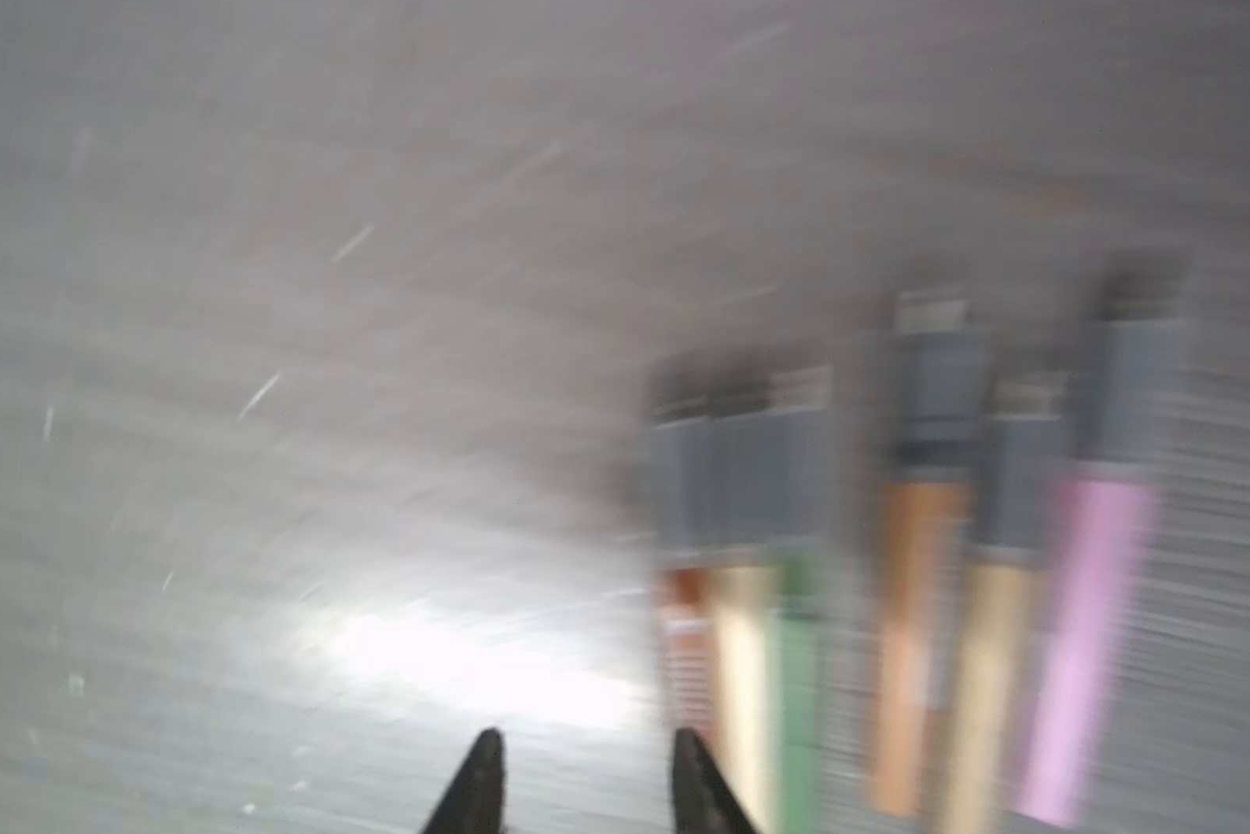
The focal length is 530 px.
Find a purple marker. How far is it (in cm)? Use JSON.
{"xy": [1131, 348], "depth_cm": 11.1}
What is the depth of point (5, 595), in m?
0.145
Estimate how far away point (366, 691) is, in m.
0.142
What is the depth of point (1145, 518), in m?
0.116
